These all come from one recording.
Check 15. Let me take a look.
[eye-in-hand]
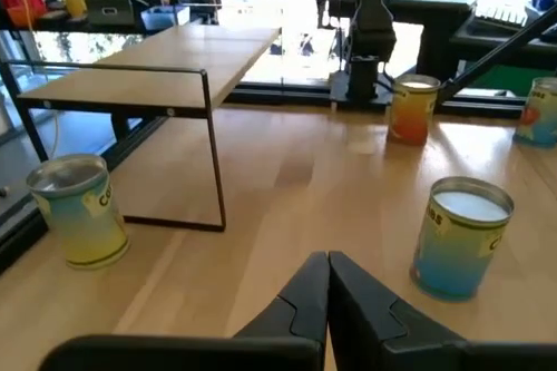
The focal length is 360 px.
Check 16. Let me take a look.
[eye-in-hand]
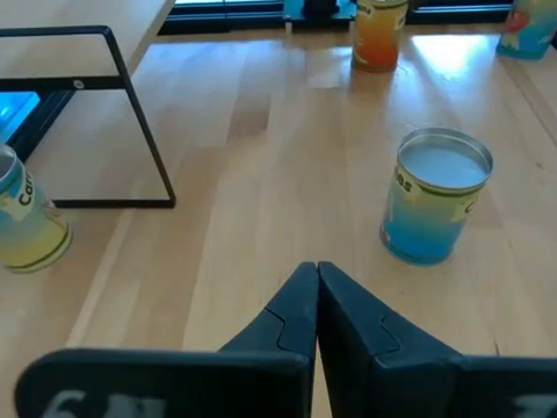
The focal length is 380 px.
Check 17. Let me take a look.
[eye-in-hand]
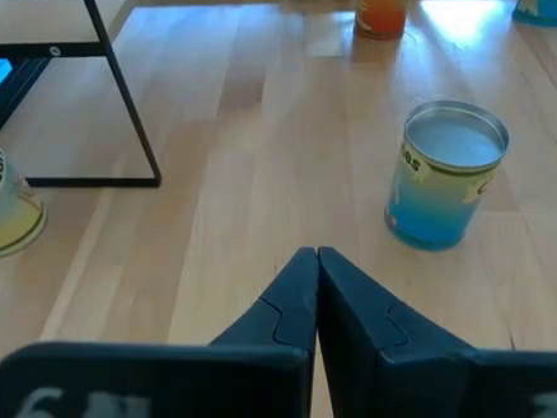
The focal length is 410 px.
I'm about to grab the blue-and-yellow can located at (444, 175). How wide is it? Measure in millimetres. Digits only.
63
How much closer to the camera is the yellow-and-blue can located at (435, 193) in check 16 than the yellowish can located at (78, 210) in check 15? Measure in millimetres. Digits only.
63
